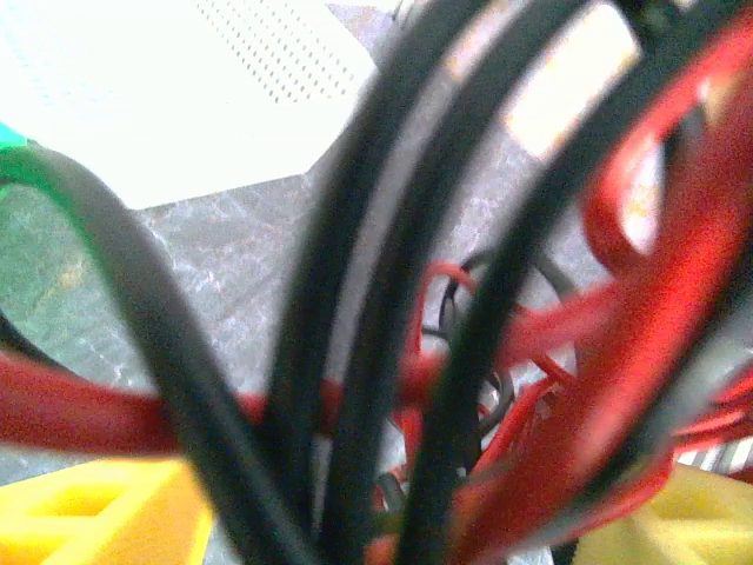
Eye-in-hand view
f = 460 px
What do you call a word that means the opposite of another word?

An antonym

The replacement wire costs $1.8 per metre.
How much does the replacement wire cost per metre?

$1.8 per metre

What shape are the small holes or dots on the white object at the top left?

Round

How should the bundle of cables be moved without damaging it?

Gently, without yanking or kinking

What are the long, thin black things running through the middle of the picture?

They are black cables or wires.

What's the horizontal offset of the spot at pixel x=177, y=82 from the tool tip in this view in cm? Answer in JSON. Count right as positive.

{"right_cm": -18.5}

